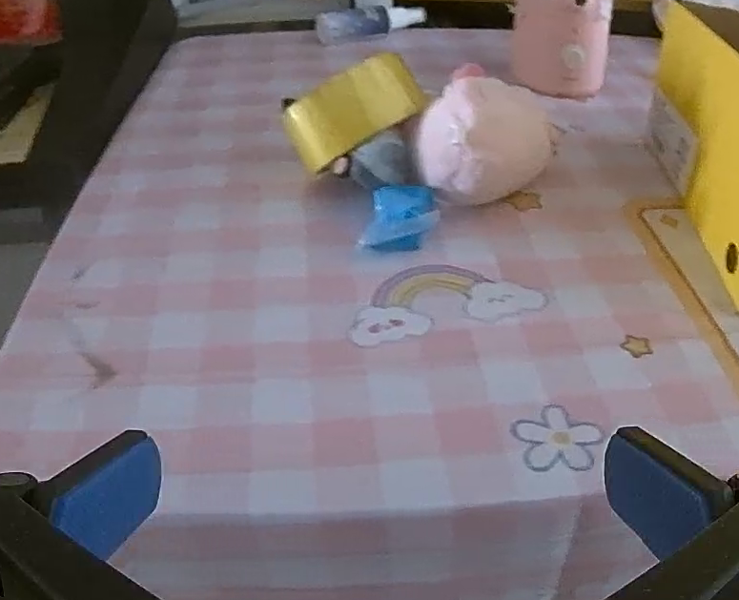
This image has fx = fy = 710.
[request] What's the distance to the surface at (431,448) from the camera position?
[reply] 0.296 metres
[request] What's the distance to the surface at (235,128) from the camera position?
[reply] 0.536 metres
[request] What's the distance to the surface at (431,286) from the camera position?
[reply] 0.382 metres
